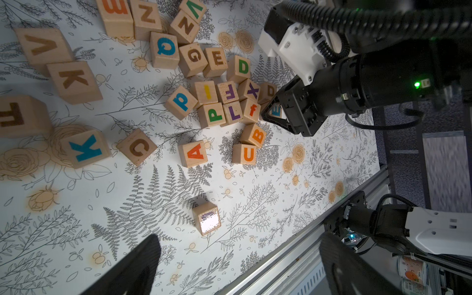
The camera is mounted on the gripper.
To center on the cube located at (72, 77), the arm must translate left.
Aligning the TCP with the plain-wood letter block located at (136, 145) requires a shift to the left.
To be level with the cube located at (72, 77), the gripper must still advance 4.3 inches.
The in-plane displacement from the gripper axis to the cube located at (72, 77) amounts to 6.4 inches to the left and 2.8 inches up.
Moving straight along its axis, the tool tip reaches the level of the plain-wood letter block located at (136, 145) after 4.1 inches.
